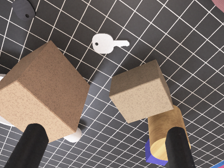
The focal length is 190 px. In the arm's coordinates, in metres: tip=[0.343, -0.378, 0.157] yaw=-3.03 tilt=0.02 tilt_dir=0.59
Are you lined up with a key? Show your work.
Key: pixel (106, 43)
Spot straight below the gripper: (120, 35)
Error right in the picture ≈ -0.017 m
Error up in the picture ≈ -0.010 m
Picture right, in the arm's axes = (cos(yaw), sin(yaw)) = (cos(-3.03), sin(-3.03)) = (-0.994, -0.111)
Picture up, in the arm's axes = (-sin(yaw), cos(yaw)) = (0.111, -0.994)
Move = error right · picture right + error up · picture up = -0.017 · (-0.994, -0.111) + (-0.010) · (0.111, -0.994) = (0.016, 0.012) m
New position = tip + move = (0.343, -0.378) + (0.016, 0.012) = (0.359, -0.366) m
Distance to move = √(0.016² + 0.012²) = 0.02000 m
Lined up (within 0.02 m)? 0.02000 ≥ 0.02, so no
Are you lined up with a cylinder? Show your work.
Cylinder: pixel (161, 129)
Spot straight below the gripper: (120, 35)
Error right in the picture ≈ 0.057 m
Error up in the picture ≈ -0.109 m
Picture right, in the arm's axes = (cos(yaw), sin(yaw)) = (cos(-3.03), sin(-3.03)) = (-0.994, -0.111)
Picture up, in the arm's axes = (-sin(yaw), cos(yaw)) = (0.111, -0.994)
Move = error right · picture right + error up · picture up = 0.057 · (-0.994, -0.111) + (-0.109) · (0.111, -0.994) = (-0.069, 0.102) m
New position = tip + move = (0.343, -0.378) + (-0.069, 0.102) = (0.274, -0.276) m
Distance to move = √((-0.069)² + 0.102²) = 0.123 m
Lined up (within 0.02 m)? 0.123 ≥ 0.02, so no
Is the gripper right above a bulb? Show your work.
Bulb: pixel (74, 136)
Spot straight below the gripper: (120, 35)
Error right in the picture ≈ -0.075 m
Error up in the picture ≈ -0.163 m
Picture right, in the arm's axes = (cos(yaw), sin(yaw)) = (cos(-3.03), sin(-3.03)) = (-0.994, -0.111)
Picture up, in the arm's axes = (-sin(yaw), cos(yaw)) = (0.111, -0.994)
Move = error right · picture right + error up · picture up = -0.075 · (-0.994, -0.111) + (-0.163) · (0.111, -0.994) = (0.056, 0.170) m
New position = tip + move = (0.343, -0.378) + (0.056, 0.170) = (0.399, -0.208) m
Distance to move = √(0.056² + 0.170²) = 0.179 m
Lined up (within 0.02 m)? 0.179 ≥ 0.02, so no
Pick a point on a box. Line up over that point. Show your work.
Box: pixel (141, 92)
Spot straight below the gripper: (120, 35)
Error right in the picture ≈ 0.026 m
Error up in the picture ≈ -0.051 m
Picture right, in the arm's axes = (cos(yaw), sin(yaw)) = (cos(-3.03), sin(-3.03)) = (-0.994, -0.111)
Picture up, in the arm's axes = (-sin(yaw), cos(yaw)) = (0.111, -0.994)
Move = error right · picture right + error up · picture up = 0.026 · (-0.994, -0.111) + (-0.051) · (0.111, -0.994) = (-0.032, 0.048) m
New position = tip + move = (0.343, -0.378) + (-0.032, 0.048) = (0.311, -0.330) m
Distance to move = √((-0.032)² + 0.048²) = 0.058 m
Lined up before moving (within 0.02 m)? 0.058 ≥ 0.02, so no
